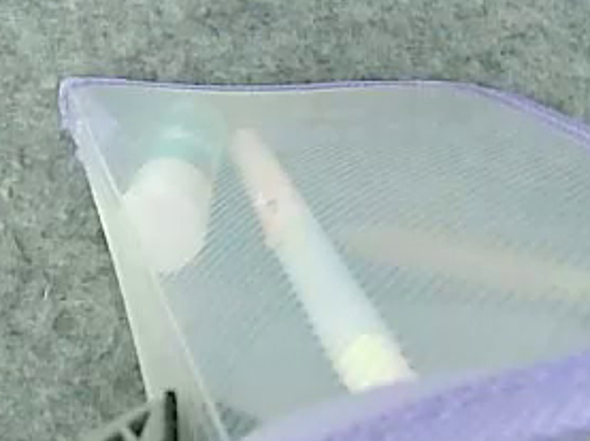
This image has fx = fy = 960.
<question>Checking: how far is pixel (11, 260) from pixel (211, 69), in cm?</question>
<answer>8.5 centimeters</answer>
<question>Range to pixel (11, 260), in cm?</question>
<answer>26.9 centimeters</answer>
<question>From this vantage point, how far off is pixel (211, 69), in cm?</question>
<answer>29.8 centimeters</answer>
